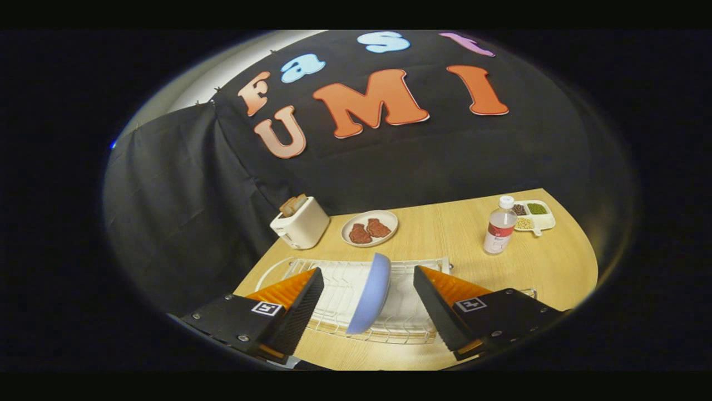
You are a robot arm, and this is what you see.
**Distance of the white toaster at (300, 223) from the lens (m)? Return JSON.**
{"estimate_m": 0.573}

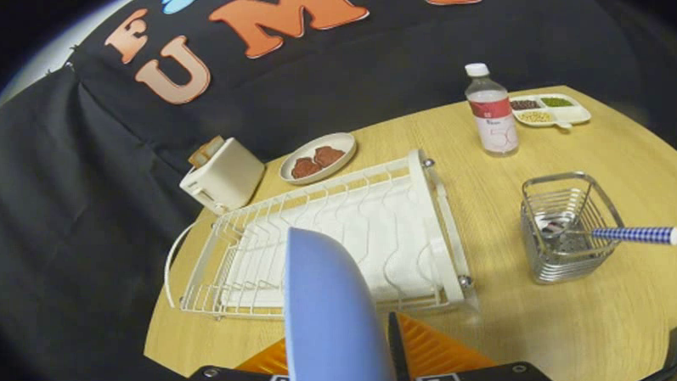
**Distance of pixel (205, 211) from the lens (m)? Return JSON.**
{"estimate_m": 0.783}

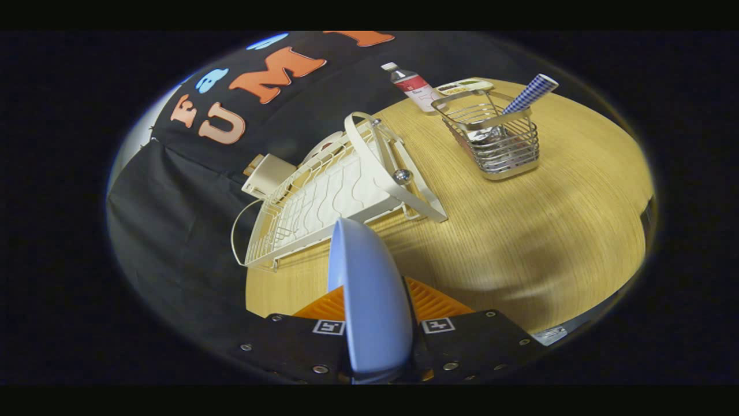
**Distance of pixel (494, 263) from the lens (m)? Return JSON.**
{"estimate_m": 0.165}

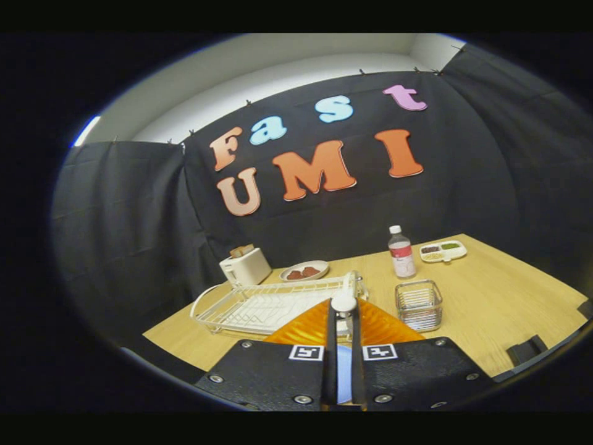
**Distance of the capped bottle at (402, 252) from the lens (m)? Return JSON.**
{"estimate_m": 0.477}

